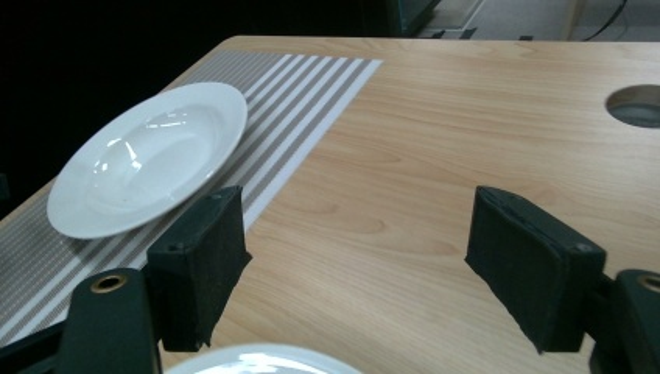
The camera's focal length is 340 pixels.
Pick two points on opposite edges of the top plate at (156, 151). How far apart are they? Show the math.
Physical size: about 20.3 cm
Opposite edges: (52, 224), (242, 97)
Size in the image = sqrt((242 - 52)^2 + (224 - 97)^2) = 229 px
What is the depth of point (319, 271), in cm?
23.0
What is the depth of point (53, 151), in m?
0.883
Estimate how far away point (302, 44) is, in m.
0.468
